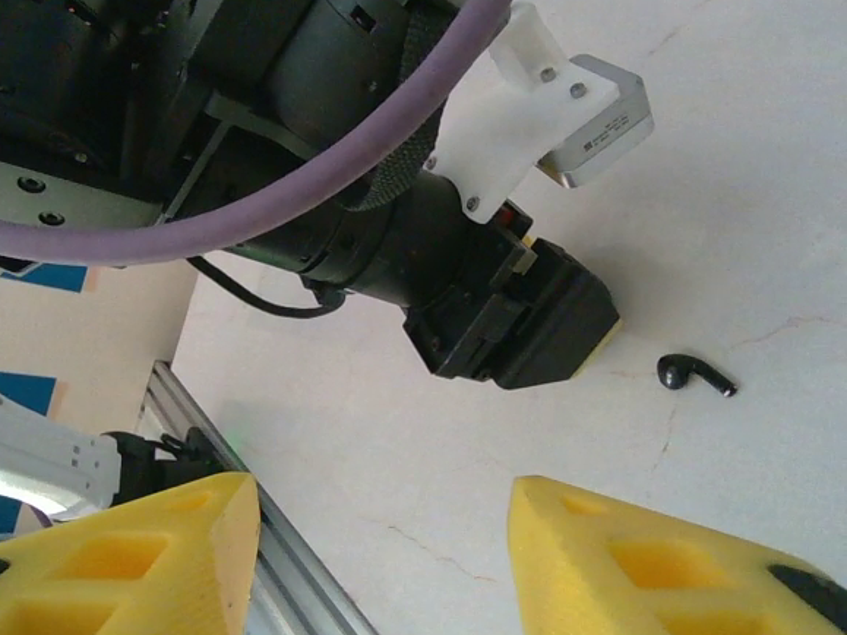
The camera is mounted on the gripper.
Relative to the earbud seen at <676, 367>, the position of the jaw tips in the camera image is lower.
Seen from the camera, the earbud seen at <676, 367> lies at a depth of 254 millimetres.
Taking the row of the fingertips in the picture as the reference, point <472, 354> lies above it.
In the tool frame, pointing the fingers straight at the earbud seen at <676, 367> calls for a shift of 132 millimetres right and 71 millimetres down.
